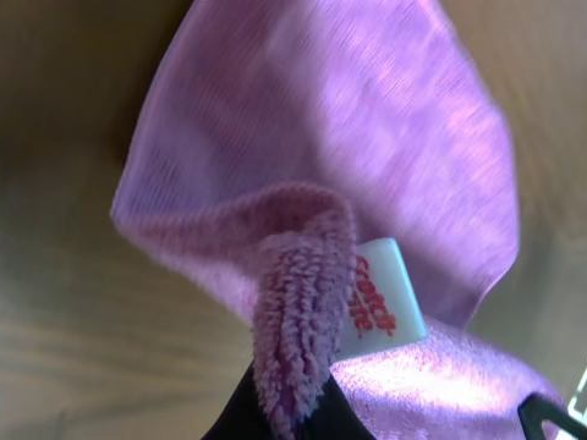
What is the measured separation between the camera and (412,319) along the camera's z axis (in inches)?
5.35

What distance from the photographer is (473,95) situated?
0.23m

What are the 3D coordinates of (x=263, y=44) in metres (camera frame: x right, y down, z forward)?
(-0.011, -0.063, 0.142)

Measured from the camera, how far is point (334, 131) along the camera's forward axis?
176 millimetres

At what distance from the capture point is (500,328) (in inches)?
16.28

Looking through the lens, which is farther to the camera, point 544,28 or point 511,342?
point 511,342

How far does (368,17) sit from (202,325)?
0.15 m

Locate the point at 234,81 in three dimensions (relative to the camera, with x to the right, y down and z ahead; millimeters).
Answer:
(-21, -49, 140)

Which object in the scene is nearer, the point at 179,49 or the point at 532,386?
the point at 179,49

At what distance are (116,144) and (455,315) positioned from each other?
289 mm

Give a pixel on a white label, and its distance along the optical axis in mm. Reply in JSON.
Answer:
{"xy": [383, 303], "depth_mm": 132}

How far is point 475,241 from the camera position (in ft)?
0.98

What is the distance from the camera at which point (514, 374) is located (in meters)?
0.25

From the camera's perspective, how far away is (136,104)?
126mm

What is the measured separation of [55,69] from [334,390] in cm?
11.1

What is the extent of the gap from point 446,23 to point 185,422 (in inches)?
9.29

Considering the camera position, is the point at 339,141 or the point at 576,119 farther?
the point at 576,119

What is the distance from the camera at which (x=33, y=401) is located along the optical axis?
133 millimetres
